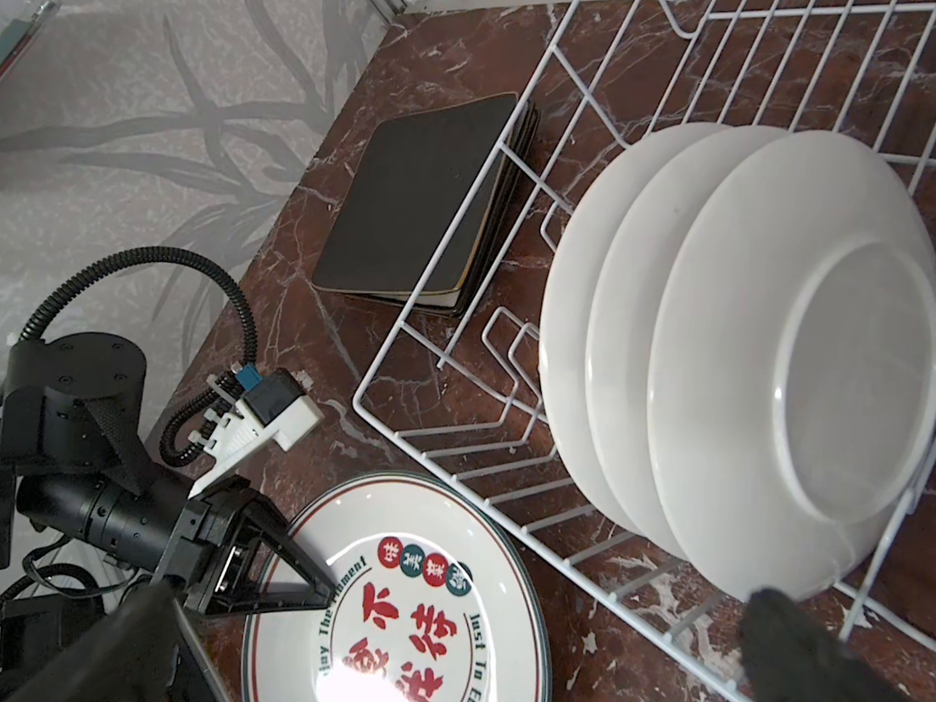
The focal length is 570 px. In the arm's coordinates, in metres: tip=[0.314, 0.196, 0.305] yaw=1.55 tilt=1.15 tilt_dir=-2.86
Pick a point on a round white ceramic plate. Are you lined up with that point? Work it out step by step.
Round white ceramic plate: pixel (399, 686)
Going straight down, the gripper lands at: (757, 664)
Gap right in the image ≈ -0.216 m
Gap up in the image ≈ -0.006 m
Image right, in the arm's axes = (cos(yaw), sin(yaw)) = (cos(1.55), sin(1.55)) = (0.021, 1.000)
Image up, in the arm's axes = (-sin(yaw), cos(yaw)) = (-1.000, 0.021)
Move = gap right × image right + gap up × image up = -0.216 × (0.021, 1.000) + (-0.006) × (-1.000, 0.021) = (0.001, -0.216) m
Target = tip + move = (0.314, 0.196) + (0.001, -0.216) = (0.315, -0.020) m
Distance to move = √(0.001² + (-0.216)²) = 0.216 m
Lined up (within 0.02 m)? 0.216 ≥ 0.02, so no
